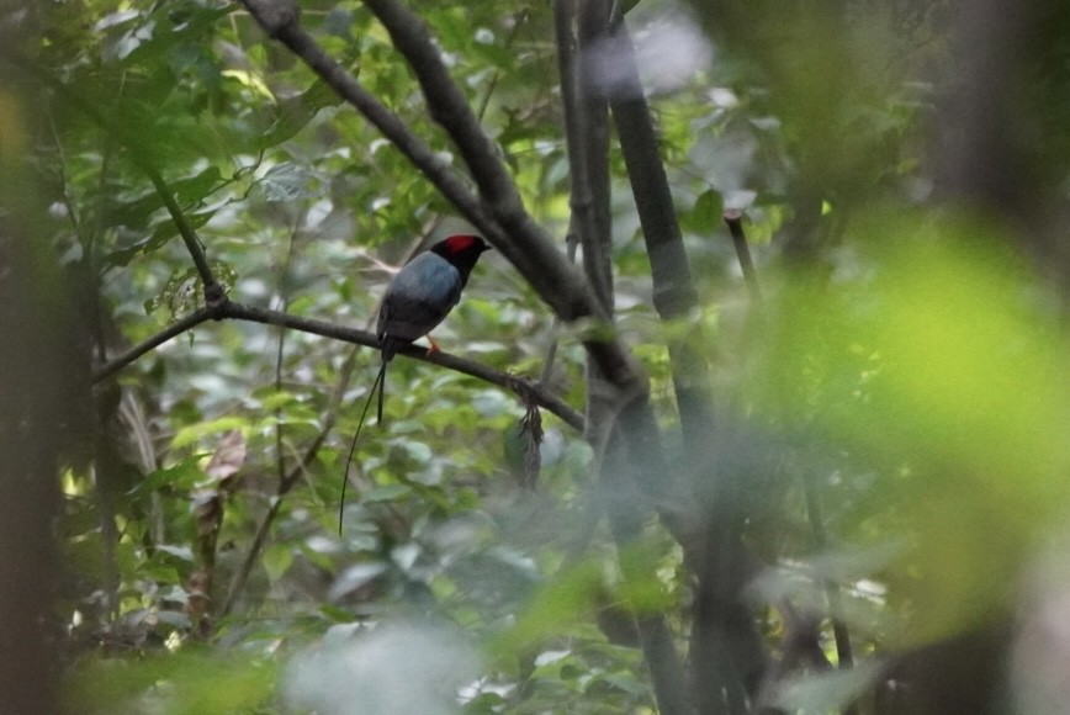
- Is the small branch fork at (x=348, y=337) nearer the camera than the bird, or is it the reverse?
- Comparing the small branch fork at (x=348, y=337) with the bird, the nearer to the camera is the small branch fork.
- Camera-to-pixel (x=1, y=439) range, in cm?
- The picture puts pixel (x=1, y=439) at a depth of 66.8 cm.
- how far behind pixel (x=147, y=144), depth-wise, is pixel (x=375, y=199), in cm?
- From the camera, pixel (x=375, y=199) is more distant than pixel (x=147, y=144) by 69.6 cm.
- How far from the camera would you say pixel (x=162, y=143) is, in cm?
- In camera coordinates, pixel (x=162, y=143) has a depth of 78.5 cm.
